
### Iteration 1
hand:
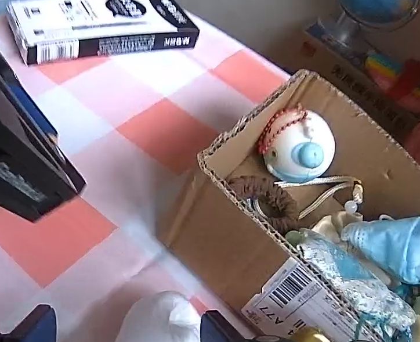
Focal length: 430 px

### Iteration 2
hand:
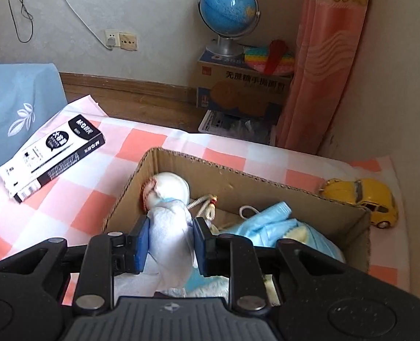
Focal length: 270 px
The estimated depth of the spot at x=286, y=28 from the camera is 0.944 metres.
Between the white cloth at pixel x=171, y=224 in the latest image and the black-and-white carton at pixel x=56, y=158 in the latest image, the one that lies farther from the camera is the black-and-white carton.
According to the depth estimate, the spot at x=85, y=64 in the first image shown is 0.317 metres from the camera.
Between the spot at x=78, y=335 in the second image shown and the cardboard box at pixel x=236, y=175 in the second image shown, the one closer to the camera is the spot at x=78, y=335 in the second image shown.
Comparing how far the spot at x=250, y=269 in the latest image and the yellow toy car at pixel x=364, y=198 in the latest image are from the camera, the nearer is the spot at x=250, y=269 in the latest image.
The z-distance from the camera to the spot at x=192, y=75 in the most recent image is 1.206 metres.
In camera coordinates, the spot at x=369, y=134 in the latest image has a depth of 0.493 metres.
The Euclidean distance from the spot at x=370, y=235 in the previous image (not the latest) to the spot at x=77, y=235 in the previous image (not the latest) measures 0.157 metres.
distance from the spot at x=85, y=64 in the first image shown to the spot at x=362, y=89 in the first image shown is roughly 0.752 metres
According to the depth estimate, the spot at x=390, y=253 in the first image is 0.211 metres from the camera.
